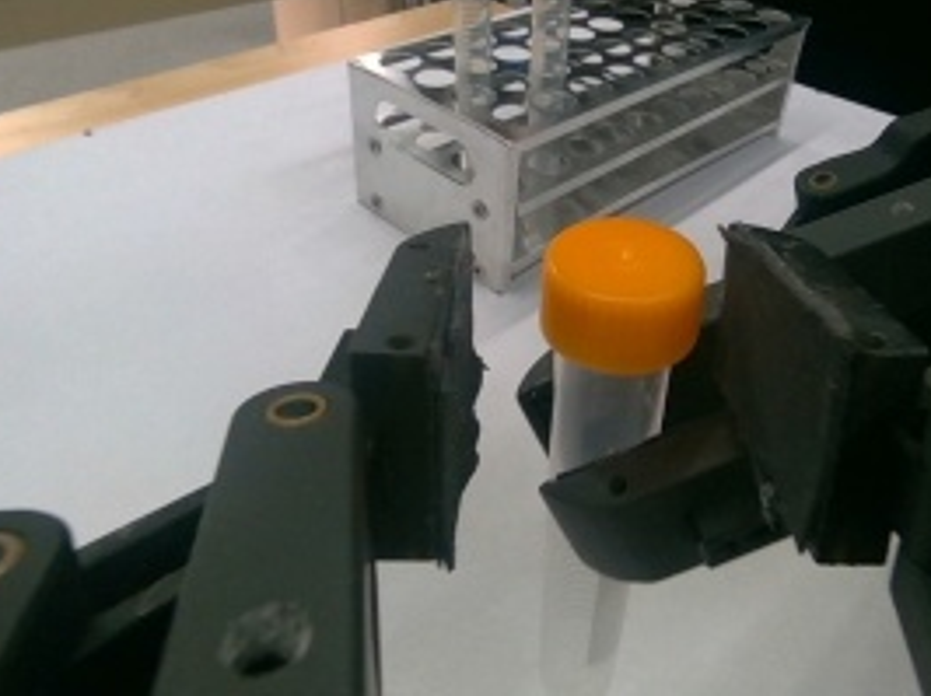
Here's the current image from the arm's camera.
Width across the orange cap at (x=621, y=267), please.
0.019 m
